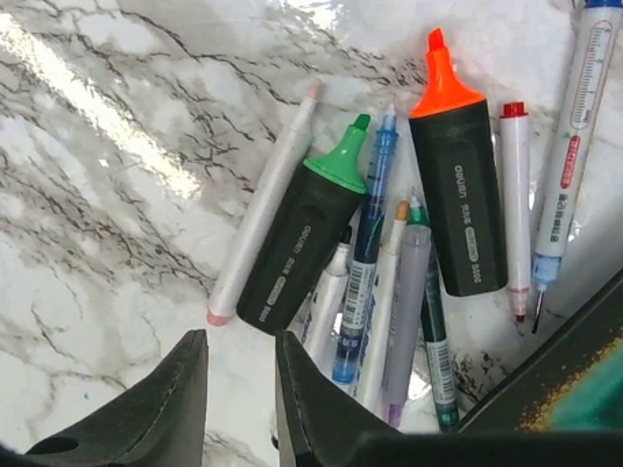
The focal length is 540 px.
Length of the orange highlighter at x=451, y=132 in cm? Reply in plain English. Around 9.8 centimetres, longest side.
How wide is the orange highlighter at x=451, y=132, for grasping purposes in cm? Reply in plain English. I'd say 2.6 centimetres.
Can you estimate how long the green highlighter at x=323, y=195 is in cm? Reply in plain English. It's 9.8 centimetres long.
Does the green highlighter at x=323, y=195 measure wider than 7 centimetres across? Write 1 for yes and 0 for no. 0
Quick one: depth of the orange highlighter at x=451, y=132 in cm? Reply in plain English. Approximately 19.0 centimetres.
